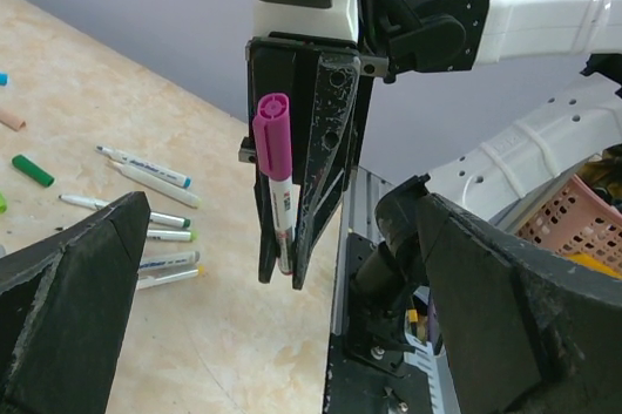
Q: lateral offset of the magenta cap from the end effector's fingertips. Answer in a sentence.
With respect to the gripper tips, the lateral displacement of the magenta cap is 0.5 cm left.
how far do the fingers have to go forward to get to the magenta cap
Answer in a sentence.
The axial distance from the jaws to the magenta cap is 3.0 cm.
